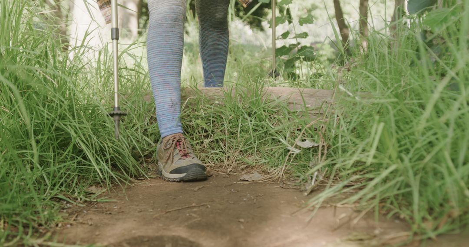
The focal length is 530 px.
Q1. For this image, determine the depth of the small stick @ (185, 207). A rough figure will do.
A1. 156 cm.

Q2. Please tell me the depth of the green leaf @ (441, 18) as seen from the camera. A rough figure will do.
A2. The green leaf @ (441, 18) sits about 150 cm away.

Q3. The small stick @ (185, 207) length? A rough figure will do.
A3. I'd put the small stick @ (185, 207) at 12 cm.

